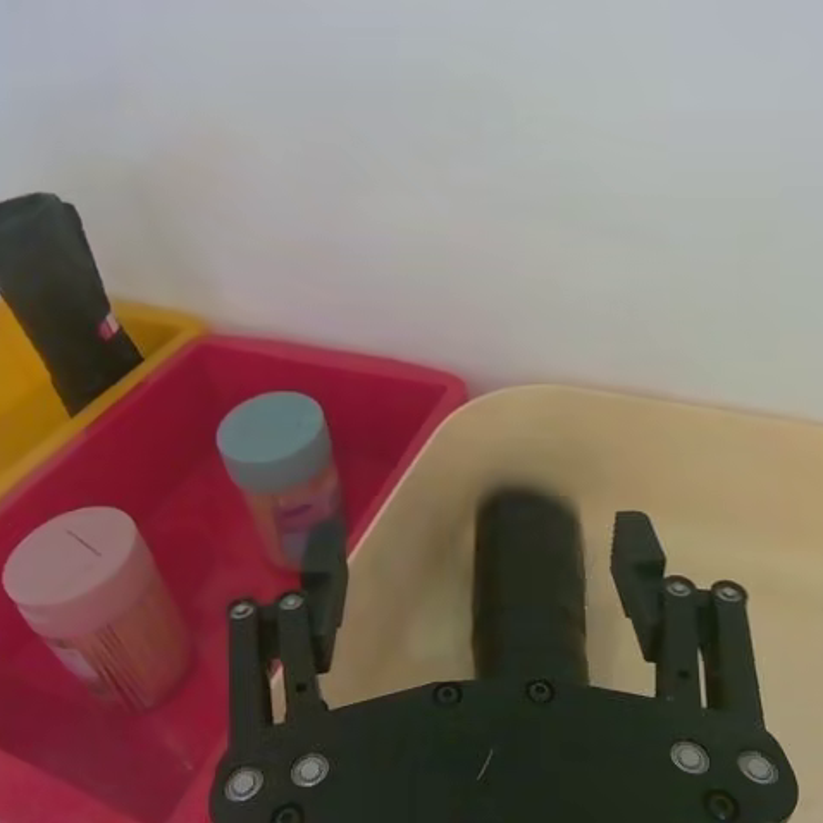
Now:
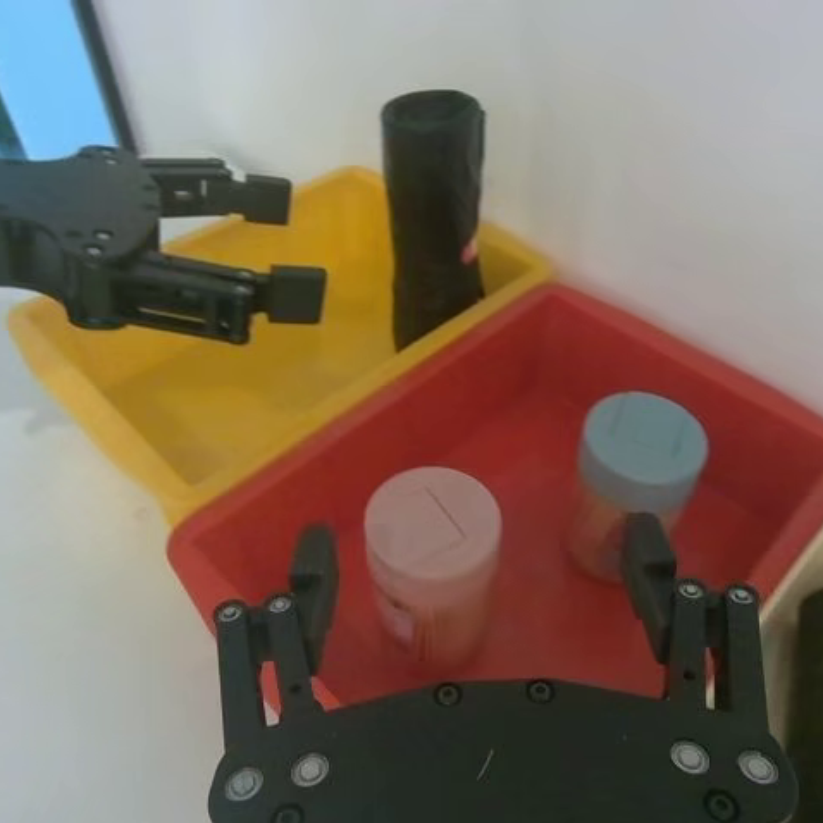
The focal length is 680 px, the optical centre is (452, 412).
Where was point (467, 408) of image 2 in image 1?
[153, 466]
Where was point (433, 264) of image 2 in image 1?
[73, 346]
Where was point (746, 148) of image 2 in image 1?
[288, 176]
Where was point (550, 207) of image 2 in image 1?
[185, 272]
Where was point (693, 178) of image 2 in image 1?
[268, 211]
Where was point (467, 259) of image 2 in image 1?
[108, 334]
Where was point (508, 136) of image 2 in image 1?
[129, 223]
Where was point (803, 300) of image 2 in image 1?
[384, 281]
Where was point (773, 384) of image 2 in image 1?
[401, 358]
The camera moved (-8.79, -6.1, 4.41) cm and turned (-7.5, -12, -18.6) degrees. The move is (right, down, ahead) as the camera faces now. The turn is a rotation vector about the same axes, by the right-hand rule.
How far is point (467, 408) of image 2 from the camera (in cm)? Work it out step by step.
Match in image 1: (153, 466)
Lens distortion: small
Corrected for the turn = (153, 466) rotated by (7.5, 12, 18.6) degrees = (320, 307)
Shift in x = 320 − 467 = -147 px
Pixels from centre = 320 − 452 = -132 px
Depth = (focal length × move right − pixels from centre × move ahead) / shift = (680 × (-8.79) − (-132) × 4.41) / (-147) = (-5977.2 − (-582.12)) / (-147) = -5395.08 / (-147) = 36.7 cm
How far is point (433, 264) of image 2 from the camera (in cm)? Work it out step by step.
Match in image 1: (73, 346)
Lens distortion: small
Corrected for the turn = (73, 346) rotated by (7.5, 12, 18.6) degrees = (283, 175)
Shift in x = 283 − 433 = -150 px
Pixels from centre = 283 − 452 = -169 px
Depth = (focal length × move right − pixels from centre × move ahead) / shift = (680 × (-8.79) − (-169) × 4.41) / (-150) = (-5977.2 − (-745.29)) / (-150) = -5231.91 / (-150) = 34.9 cm
